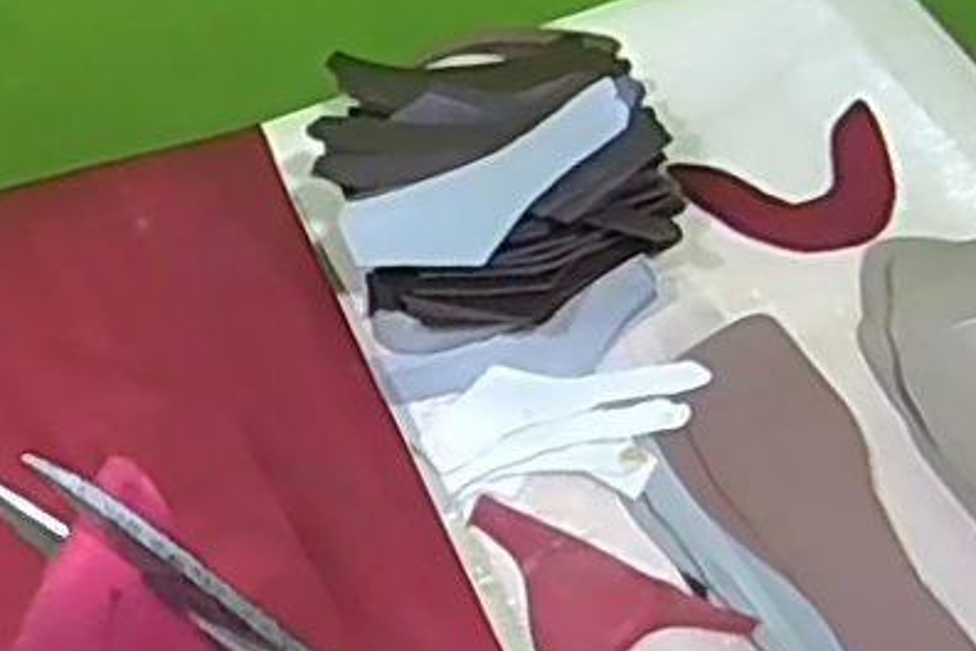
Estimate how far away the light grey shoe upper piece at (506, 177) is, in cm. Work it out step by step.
Opposite edges: (344, 247), (631, 111)
Real size: about 15.6 cm
Size in pixels = sqrt((631 - 344)^2 + (247 - 111)^2) = 318 px
Focal length: about 1460 px
Distance from the camera = focal length * real size / size in pixels = 1460 * 15.6 / 318 = 71.6 cm
